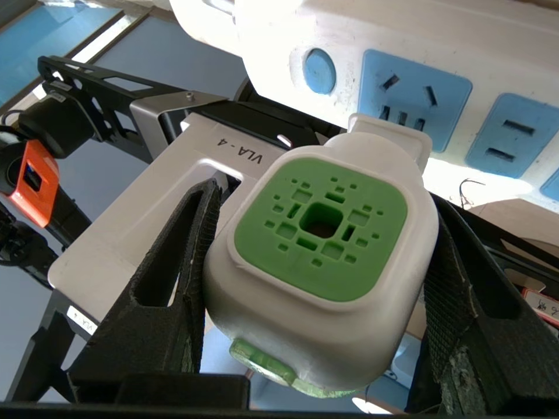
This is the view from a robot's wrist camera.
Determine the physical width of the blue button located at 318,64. I'd say 0.5 in.
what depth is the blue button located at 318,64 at About 5.8 in from the camera.
